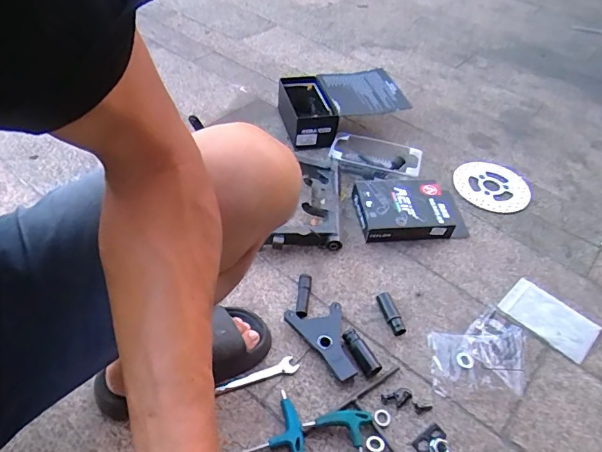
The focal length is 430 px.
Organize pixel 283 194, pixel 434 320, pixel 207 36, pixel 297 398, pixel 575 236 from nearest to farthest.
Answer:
pixel 283 194, pixel 297 398, pixel 434 320, pixel 575 236, pixel 207 36

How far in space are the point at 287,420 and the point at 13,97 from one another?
1.767ft

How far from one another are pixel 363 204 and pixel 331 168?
117 millimetres

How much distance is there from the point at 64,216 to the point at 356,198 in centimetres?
64.1

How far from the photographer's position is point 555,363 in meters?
0.710

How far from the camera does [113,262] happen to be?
0.302 m

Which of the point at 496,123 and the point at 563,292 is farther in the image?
the point at 496,123

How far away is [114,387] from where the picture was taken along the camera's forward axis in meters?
0.593

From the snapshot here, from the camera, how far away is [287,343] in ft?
2.297

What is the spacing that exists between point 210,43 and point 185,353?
124.5 cm

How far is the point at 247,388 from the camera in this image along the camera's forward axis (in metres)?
0.643

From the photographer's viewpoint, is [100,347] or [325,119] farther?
[325,119]

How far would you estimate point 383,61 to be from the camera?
4.450ft

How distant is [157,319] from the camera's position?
0.922ft

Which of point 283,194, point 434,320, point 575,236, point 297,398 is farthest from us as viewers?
point 575,236

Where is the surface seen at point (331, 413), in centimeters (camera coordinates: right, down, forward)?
(4.4, 26.8, 61.3)

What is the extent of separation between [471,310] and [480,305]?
2.2 cm

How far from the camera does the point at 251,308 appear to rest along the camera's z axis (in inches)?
29.34

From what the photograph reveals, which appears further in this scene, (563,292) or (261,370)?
(563,292)

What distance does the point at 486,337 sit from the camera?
72.6 cm

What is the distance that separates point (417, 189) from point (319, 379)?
0.457m

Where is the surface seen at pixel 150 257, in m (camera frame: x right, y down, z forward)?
(-0.101, 0.021, 0.288)

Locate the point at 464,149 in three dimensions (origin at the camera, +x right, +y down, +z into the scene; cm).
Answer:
(41.4, -19.3, 109.3)
